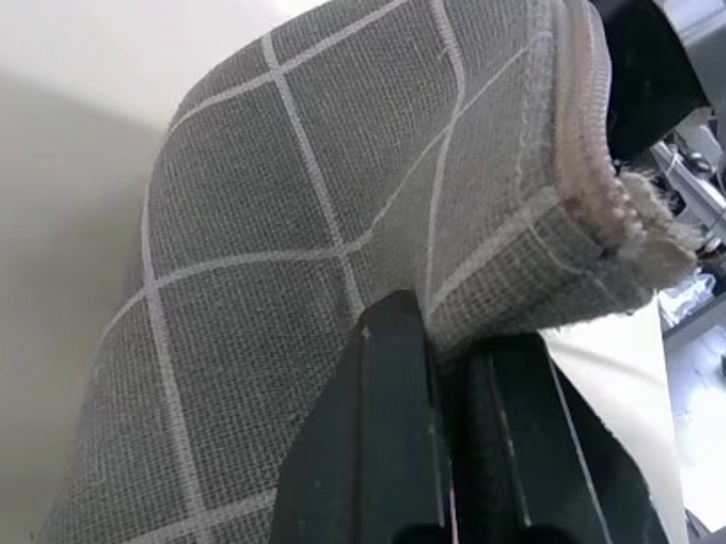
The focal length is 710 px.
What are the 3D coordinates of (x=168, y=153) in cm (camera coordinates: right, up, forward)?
(-3.9, 2.4, 14.1)

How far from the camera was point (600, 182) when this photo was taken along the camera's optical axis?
2.63 inches

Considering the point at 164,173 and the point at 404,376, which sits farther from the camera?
the point at 164,173

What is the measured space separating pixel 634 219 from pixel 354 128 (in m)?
0.069

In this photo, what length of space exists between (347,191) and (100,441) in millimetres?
57

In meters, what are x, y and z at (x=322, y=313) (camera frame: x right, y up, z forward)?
(-0.006, -0.007, 0.115)

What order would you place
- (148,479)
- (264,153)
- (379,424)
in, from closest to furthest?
(379,424)
(148,479)
(264,153)

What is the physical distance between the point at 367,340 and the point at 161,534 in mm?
42

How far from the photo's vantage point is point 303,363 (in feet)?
0.353

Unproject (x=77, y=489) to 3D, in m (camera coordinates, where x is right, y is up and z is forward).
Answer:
(-0.042, -0.032, 0.104)

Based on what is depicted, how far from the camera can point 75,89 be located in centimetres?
21.6

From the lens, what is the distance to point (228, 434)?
0.097 meters

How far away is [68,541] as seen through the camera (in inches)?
3.96

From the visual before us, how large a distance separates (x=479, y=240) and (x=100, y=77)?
192 mm

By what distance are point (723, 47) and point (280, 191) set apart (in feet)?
0.282

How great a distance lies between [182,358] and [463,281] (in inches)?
2.07

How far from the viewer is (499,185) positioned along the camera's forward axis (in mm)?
73

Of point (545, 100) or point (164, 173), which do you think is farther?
point (164, 173)

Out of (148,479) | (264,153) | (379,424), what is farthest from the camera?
(264,153)

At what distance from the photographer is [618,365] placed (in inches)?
13.83

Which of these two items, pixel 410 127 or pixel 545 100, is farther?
pixel 410 127

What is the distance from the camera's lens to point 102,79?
0.228 metres

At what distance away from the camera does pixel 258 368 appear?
0.347ft
